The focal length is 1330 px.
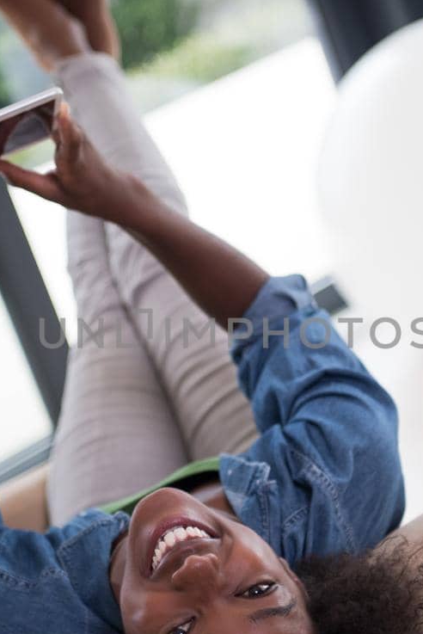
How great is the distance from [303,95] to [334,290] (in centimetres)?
60

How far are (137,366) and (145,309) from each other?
10 cm

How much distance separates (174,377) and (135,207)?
0.46 m

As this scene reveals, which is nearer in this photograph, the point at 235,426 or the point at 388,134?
the point at 235,426

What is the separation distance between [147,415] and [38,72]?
158 cm

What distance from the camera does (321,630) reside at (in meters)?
1.33

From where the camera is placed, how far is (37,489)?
2.21 metres

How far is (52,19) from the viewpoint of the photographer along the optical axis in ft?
8.65

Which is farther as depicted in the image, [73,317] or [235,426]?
[73,317]

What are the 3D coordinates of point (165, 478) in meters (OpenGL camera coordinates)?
(-0.07, -0.23, -1.91)

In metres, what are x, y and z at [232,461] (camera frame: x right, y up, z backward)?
(0.03, -0.18, -1.63)

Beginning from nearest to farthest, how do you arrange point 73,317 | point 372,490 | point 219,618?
point 219,618, point 372,490, point 73,317

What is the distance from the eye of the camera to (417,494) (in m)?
2.71

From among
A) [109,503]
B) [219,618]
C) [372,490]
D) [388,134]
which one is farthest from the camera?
[388,134]

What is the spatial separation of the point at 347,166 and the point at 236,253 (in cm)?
120

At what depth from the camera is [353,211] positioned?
2989mm

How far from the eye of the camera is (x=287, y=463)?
1584mm

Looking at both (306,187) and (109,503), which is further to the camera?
(306,187)

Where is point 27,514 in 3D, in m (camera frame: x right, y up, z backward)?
(-0.30, -0.32, -2.17)

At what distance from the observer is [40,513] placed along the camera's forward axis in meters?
2.19

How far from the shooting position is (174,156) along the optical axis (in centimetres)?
383

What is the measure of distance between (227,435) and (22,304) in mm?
1383

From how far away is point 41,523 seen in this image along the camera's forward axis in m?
2.19
